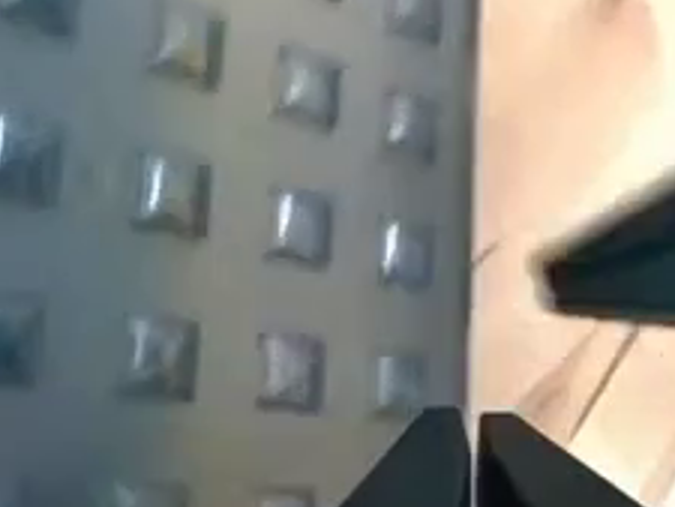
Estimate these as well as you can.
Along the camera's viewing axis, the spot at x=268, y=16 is 18.2 cm out.
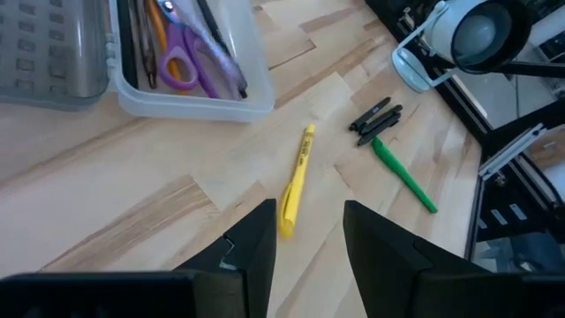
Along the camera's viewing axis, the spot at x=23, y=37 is 20.1 cm out.
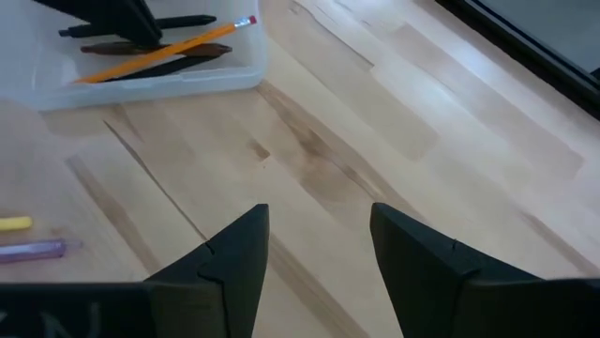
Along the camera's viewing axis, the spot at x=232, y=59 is 30.5 cm out.
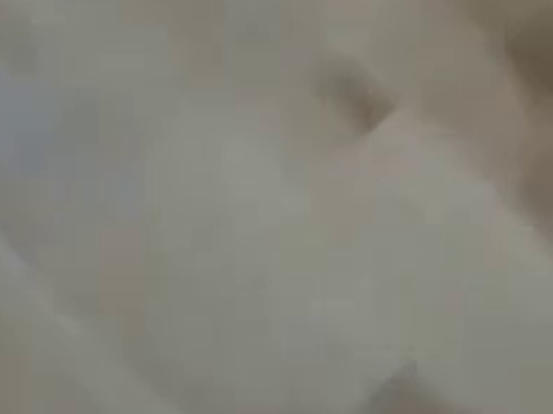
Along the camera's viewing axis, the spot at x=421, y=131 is 23.1 cm out.
